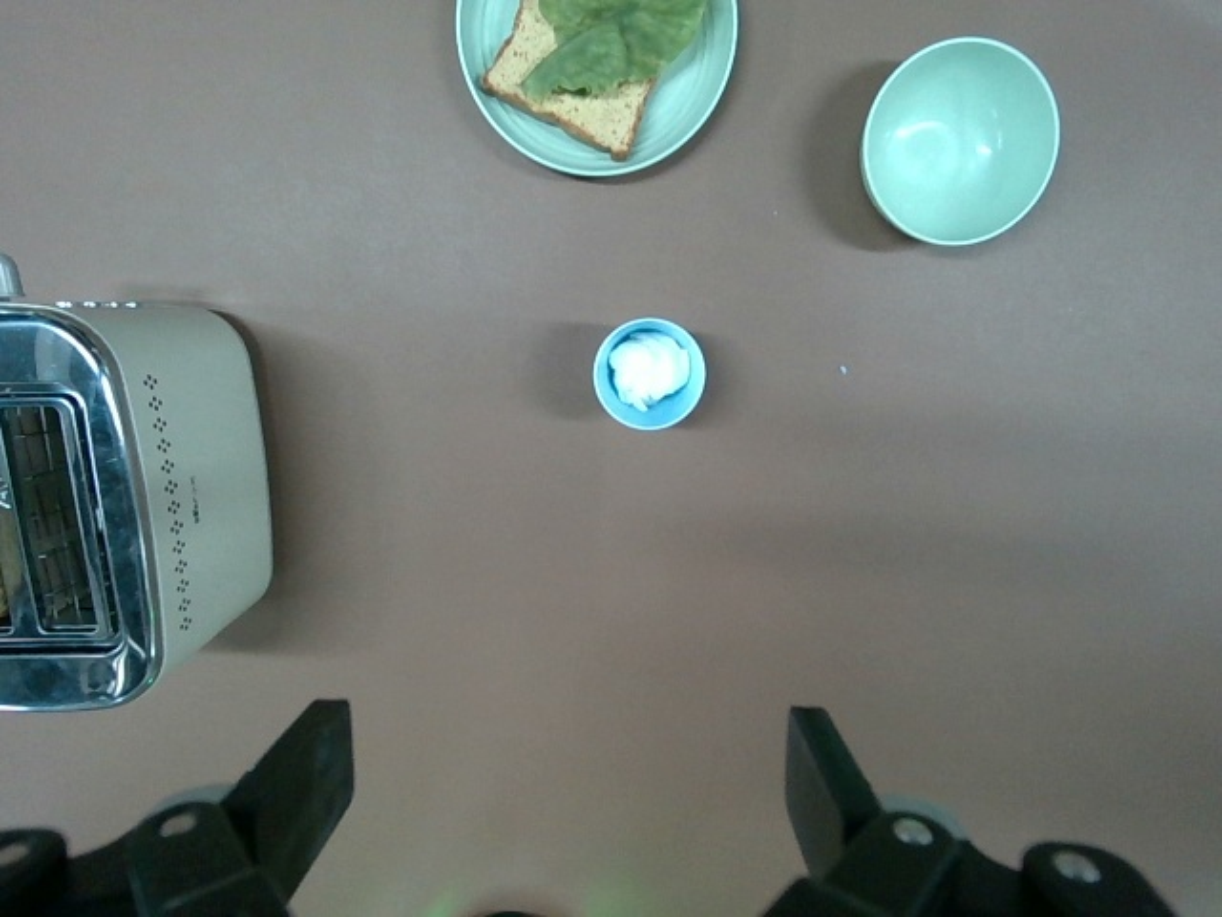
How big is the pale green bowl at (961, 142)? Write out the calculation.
Actual size ≈ 13.7 cm
Edges: (960, 39), (960, 243)
Size in the image = 243 - 39 = 204 px
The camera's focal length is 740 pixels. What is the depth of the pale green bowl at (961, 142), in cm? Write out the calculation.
Distance = focal length × actual size / size in the image = 740 × 13.7 / 204 = 49.7 cm
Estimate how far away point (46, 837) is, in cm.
10.0
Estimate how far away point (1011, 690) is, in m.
0.648
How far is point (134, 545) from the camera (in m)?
0.447
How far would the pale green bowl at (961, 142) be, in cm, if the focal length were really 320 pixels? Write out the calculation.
Distance = focal length × actual size / size in the image = 320 × 13.7 / 204 = 21.5 cm
